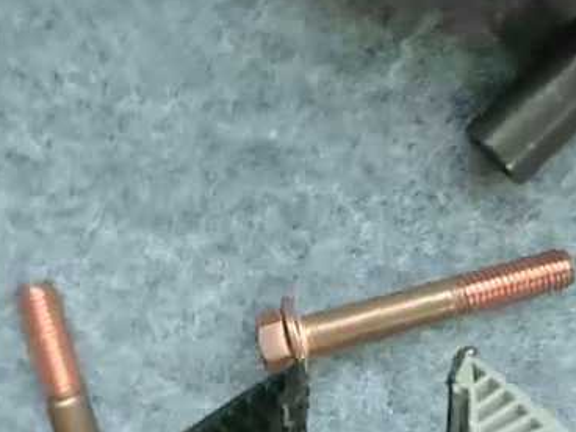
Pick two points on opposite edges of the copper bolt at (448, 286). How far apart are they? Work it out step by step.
Actual span: about 7.5 cm
Edge pixels: (258, 341), (565, 253)
Apparent span = sqrt((565 - 258)^2 + (341 - 253)^2) = 319 px
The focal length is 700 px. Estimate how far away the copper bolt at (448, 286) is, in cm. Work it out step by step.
Depth = focal length * actual span / apparent span = 700 * 7.5 / 319 = 16.5 cm
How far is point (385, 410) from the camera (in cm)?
17.8
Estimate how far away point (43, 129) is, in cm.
16.1
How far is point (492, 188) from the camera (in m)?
0.167
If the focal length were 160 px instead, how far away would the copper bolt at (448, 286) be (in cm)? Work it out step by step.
Depth = focal length * actual span / apparent span = 160 * 7.5 / 319 = 3.8 cm
